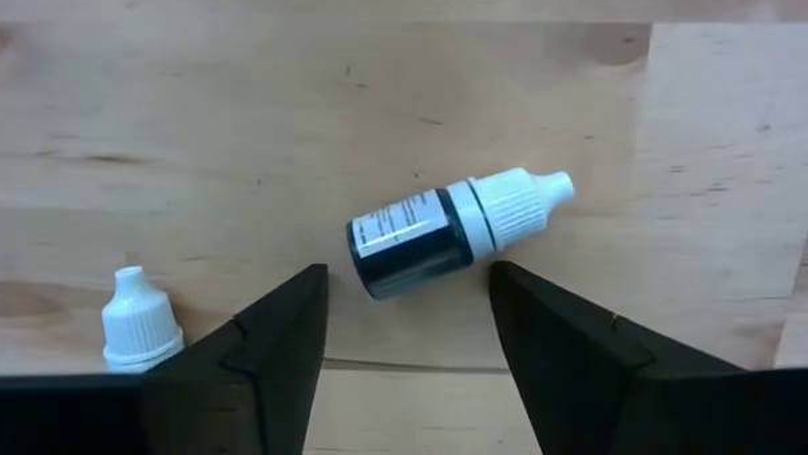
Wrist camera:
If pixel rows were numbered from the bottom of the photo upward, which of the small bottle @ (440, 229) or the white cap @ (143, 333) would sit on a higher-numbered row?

the small bottle

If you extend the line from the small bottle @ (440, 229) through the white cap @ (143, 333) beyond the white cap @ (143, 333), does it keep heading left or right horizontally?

left

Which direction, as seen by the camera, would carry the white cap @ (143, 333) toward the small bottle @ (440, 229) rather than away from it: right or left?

right

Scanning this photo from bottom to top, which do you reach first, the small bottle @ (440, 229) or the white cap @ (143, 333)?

the white cap

